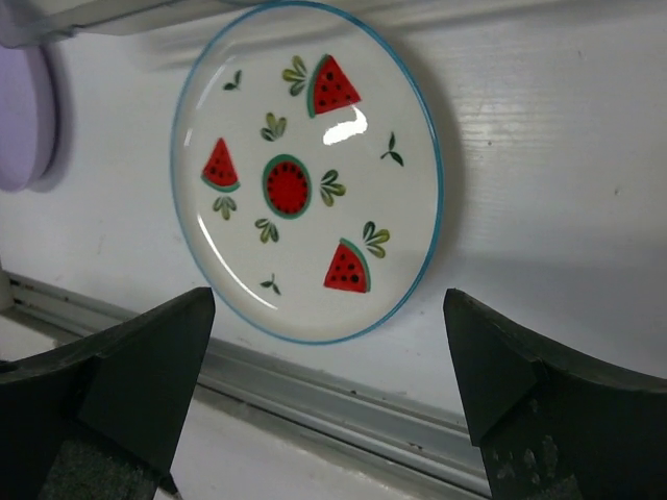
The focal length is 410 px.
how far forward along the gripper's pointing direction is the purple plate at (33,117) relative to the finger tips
Approx. 11.5 inches.
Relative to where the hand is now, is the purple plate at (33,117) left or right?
The answer is left.
